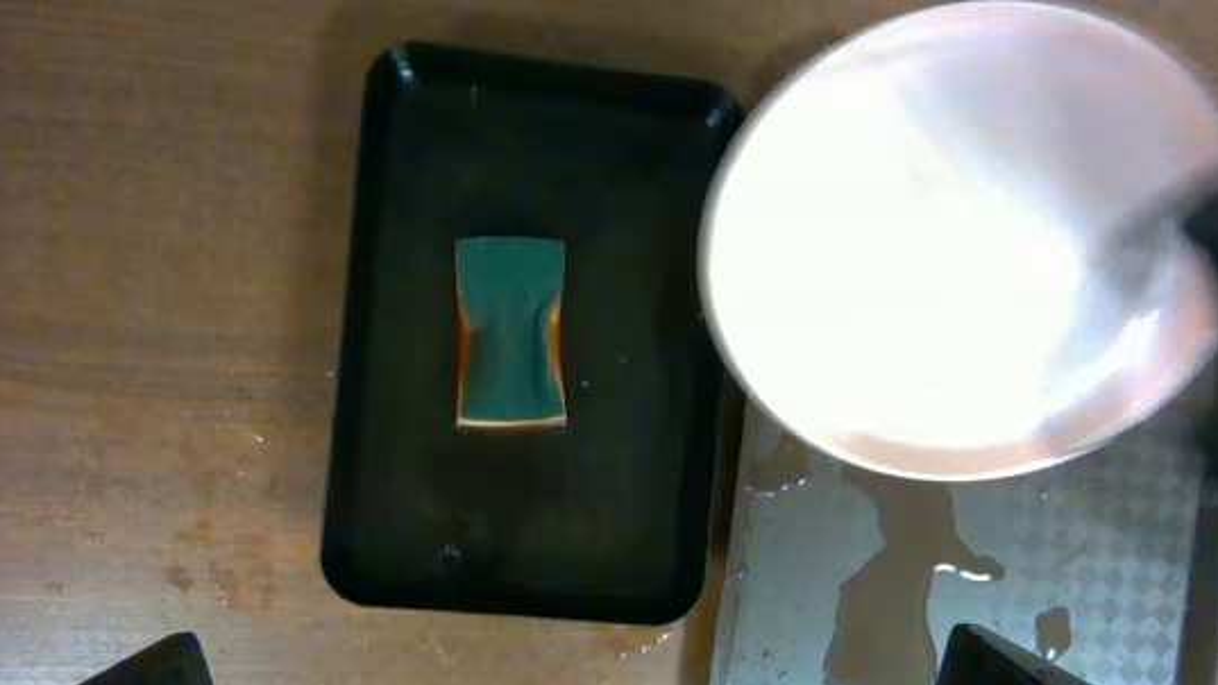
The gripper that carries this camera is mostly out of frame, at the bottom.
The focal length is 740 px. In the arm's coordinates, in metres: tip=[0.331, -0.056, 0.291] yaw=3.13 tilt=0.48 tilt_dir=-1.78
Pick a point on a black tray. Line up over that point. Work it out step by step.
Black tray: pixel (545, 522)
Going straight down, the gripper lands at: (523, 477)
Offset right in the image ≈ 0.012 m
Offset up in the image ≈ -0.025 m
Image right, in the arm's axes = (cos(yaw), sin(yaw)) = (cos(3.13), sin(3.13)) = (-1.000, 0.012)
Image up, in the arm's axes = (-sin(yaw), cos(yaw)) = (-0.012, -1.000)
Move = offset right × image right + offset up × image up = 0.012 × (-1.000, 0.012) + (-0.025) × (-0.012, -1.000) = (-0.012, 0.025) m
New position = tip + move = (0.331, -0.056) + (-0.012, 0.025) = (0.319, -0.031) m
Distance to move = √((-0.012)² + 0.025²) = 0.028 m
Lined up before moving (within 0.02 m)? 0.028 ≥ 0.02, so no
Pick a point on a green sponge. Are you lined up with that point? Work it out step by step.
Green sponge: pixel (511, 268)
Going straight down, the gripper lands at: (523, 477)
Offset right in the image ≈ -0.008 m
Offset up in the image ≈ 0.106 m
Image right, in the arm's axes = (cos(yaw), sin(yaw)) = (cos(3.13), sin(3.13)) = (-1.000, 0.012)
Image up, in the arm's axes = (-sin(yaw), cos(yaw)) = (-0.012, -1.000)
Move = offset right × image right + offset up × image up = -0.008 × (-1.000, 0.012) + 0.106 × (-0.012, -1.000) = (0.007, -0.106) m
New position = tip + move = (0.331, -0.056) + (0.007, -0.106) = (0.338, -0.162) m
Distance to move = √(0.007² + (-0.106)²) = 0.106 m
Lined up (within 0.02 m)? 0.106 ≥ 0.02, so no
